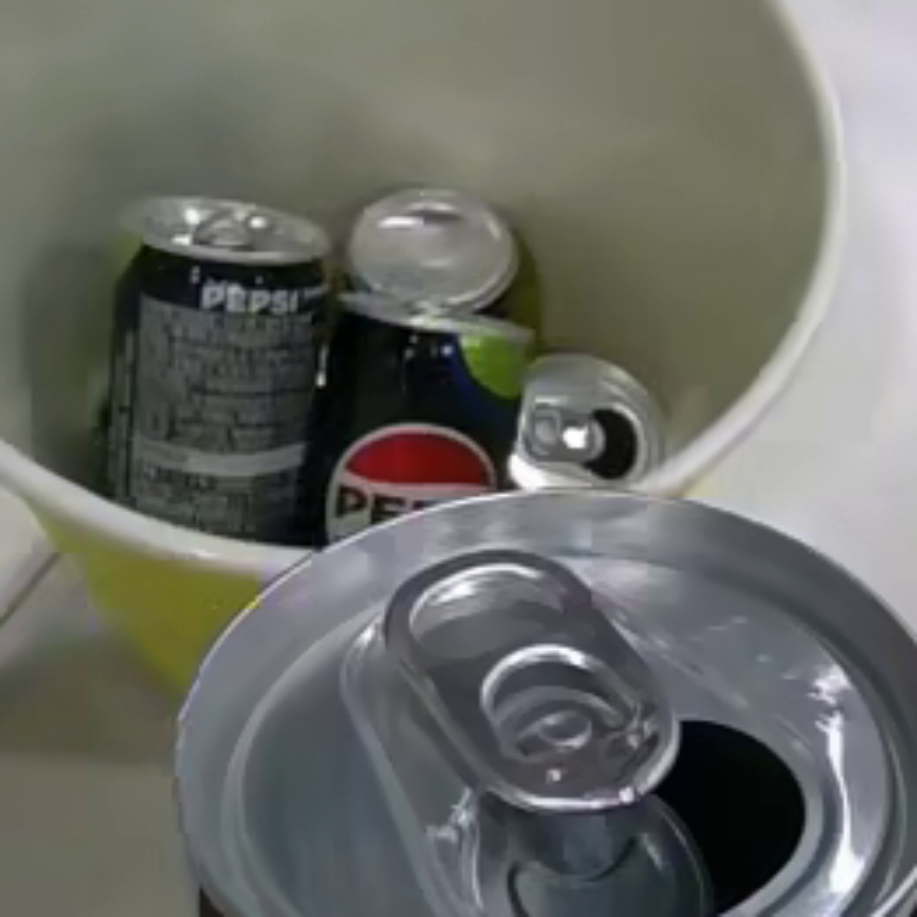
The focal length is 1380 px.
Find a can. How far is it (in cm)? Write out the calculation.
Location: (215, 334)
Edges: (113, 357), (315, 378)
Span in the image = sqrt((315 - 113)^2 + (378 - 357)^2) = 203 px
Actual span: about 4.8 cm
Distance = focal length * actual span / span in the image = 1380 * 4.8 / 203 = 32.6 cm
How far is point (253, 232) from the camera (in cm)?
33.5
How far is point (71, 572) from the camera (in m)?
0.470
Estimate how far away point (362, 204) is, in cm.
41.3
